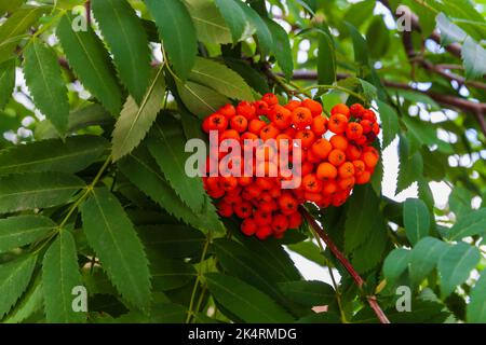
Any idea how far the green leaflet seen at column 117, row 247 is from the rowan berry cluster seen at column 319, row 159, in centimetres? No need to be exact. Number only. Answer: 10
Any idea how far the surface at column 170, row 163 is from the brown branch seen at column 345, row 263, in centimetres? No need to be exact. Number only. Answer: 10
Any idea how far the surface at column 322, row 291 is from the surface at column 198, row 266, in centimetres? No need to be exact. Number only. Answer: 7
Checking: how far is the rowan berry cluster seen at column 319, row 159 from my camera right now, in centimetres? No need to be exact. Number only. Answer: 47
